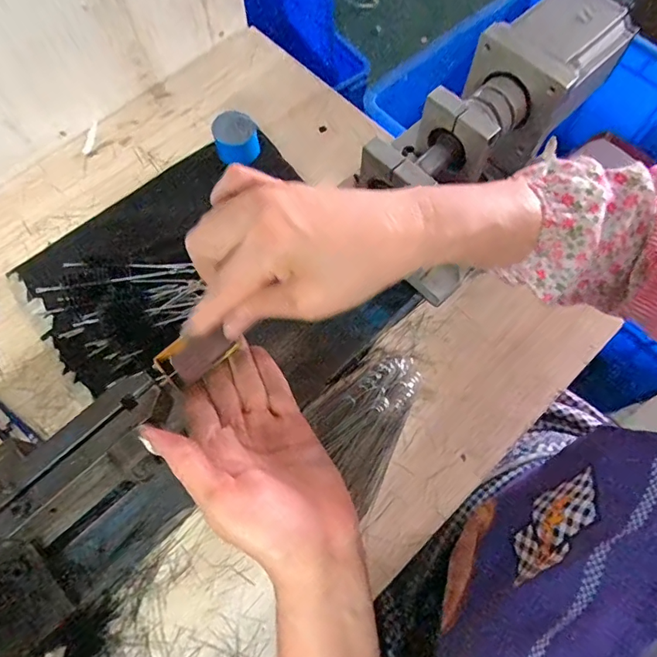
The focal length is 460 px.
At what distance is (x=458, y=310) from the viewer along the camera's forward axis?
18.92 inches

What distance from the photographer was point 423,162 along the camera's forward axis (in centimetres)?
37.7

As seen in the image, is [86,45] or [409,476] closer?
[409,476]

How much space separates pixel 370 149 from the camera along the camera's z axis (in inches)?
13.11

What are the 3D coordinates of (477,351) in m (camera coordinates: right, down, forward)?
(0.152, 0.023, 0.474)

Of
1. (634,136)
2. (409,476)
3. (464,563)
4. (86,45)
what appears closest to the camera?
(464,563)

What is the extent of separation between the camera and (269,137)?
0.563 meters

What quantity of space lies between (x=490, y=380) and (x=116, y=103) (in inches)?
21.78

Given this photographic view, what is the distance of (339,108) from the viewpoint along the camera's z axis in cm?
58.6

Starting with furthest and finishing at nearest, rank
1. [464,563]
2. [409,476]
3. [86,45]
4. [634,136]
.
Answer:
[634,136] > [86,45] > [409,476] > [464,563]

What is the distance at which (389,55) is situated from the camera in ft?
5.552

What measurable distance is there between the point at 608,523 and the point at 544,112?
0.311 meters

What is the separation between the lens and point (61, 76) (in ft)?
1.647

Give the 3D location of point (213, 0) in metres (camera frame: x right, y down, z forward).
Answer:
(-0.142, -0.404, 0.572)

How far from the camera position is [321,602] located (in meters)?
0.251

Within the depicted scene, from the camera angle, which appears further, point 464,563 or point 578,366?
point 578,366

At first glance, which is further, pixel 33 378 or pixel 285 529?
pixel 33 378

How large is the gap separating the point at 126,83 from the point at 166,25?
0.272 feet

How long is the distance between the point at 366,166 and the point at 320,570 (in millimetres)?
274

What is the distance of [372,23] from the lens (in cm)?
174.1

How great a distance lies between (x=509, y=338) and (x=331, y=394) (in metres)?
0.191

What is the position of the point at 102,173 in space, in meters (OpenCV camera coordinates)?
(-0.266, -0.182, 0.546)

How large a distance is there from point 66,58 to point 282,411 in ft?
1.514
